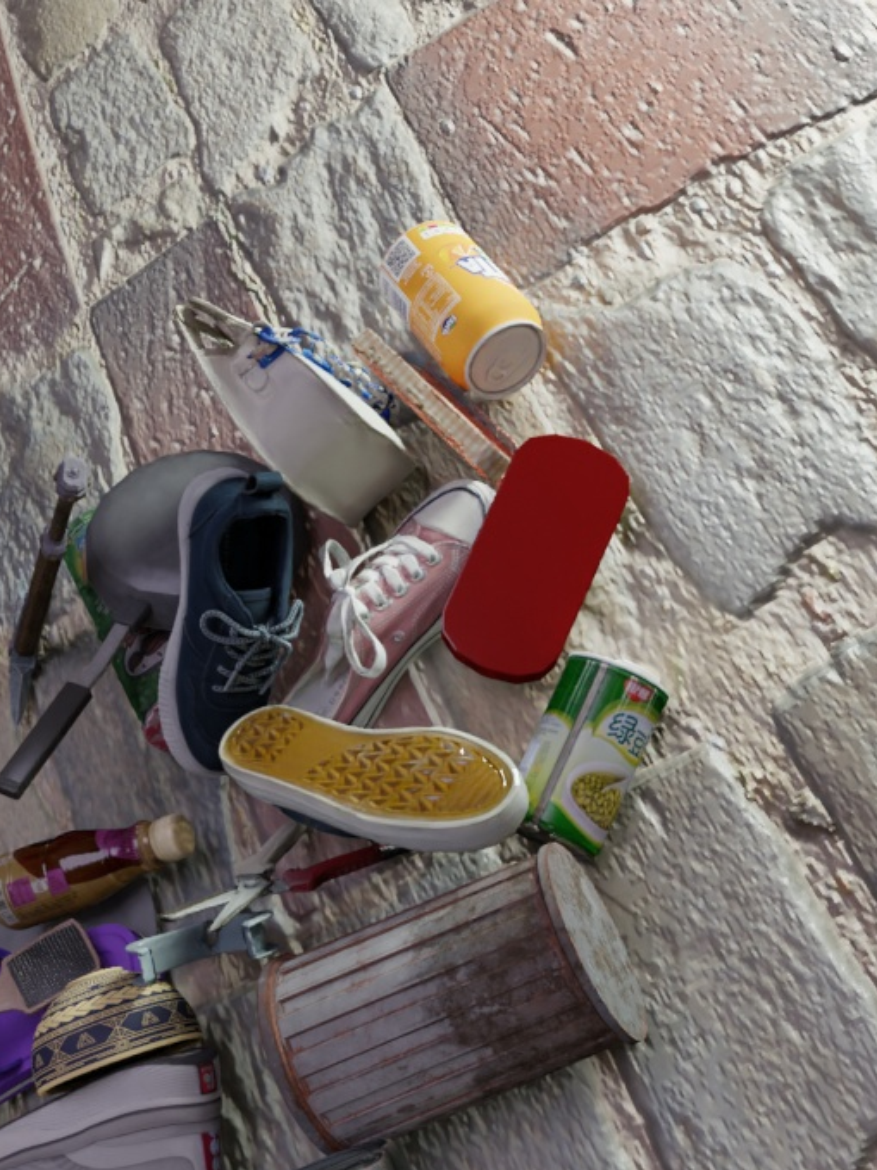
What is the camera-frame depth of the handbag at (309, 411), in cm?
116.9
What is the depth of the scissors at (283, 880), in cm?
104.0
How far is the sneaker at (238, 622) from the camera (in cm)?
110.6
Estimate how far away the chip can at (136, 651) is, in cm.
125.0
